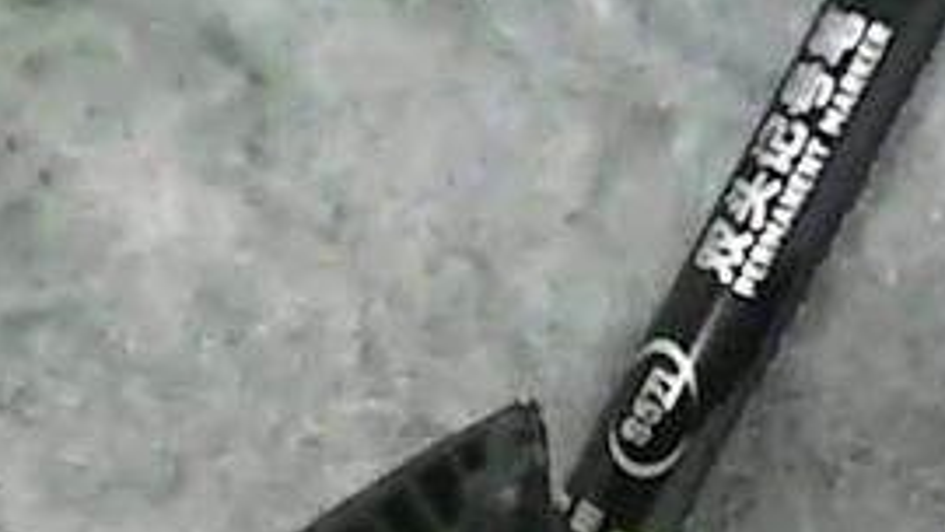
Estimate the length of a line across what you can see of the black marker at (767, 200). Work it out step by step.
Actual span ≈ 1.0 cm
Opposite edges: (728, 179), (833, 235)
Span in the image = √((833 − 728)² + (235 − 179)²) = 119 px
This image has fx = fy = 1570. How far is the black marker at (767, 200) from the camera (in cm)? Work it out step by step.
Distance from the camera = focal length × actual span ÷ span in the image = 1570 × 1.0 ÷ 119 = 13.2 cm
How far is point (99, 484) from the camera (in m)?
0.137
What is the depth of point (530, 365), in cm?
13.8
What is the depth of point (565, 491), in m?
0.138
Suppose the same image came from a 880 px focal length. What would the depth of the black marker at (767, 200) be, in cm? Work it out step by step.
Distance from the camera = focal length × actual span ÷ span in the image = 880 × 1.0 ÷ 119 = 7.4 cm
